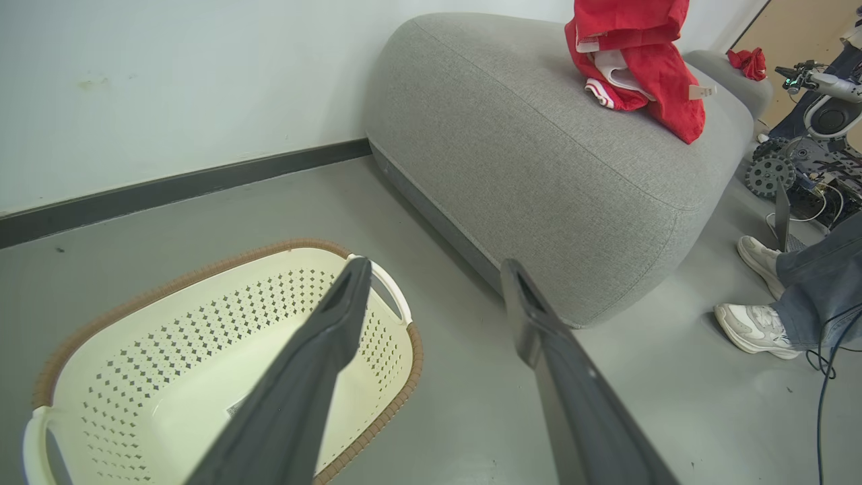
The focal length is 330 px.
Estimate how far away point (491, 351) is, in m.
0.56
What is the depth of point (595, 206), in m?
0.39
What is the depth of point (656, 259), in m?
0.39
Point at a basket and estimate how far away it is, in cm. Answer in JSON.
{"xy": [148, 378], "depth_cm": 34.5}
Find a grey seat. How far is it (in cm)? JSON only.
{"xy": [552, 180], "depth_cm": 40.7}
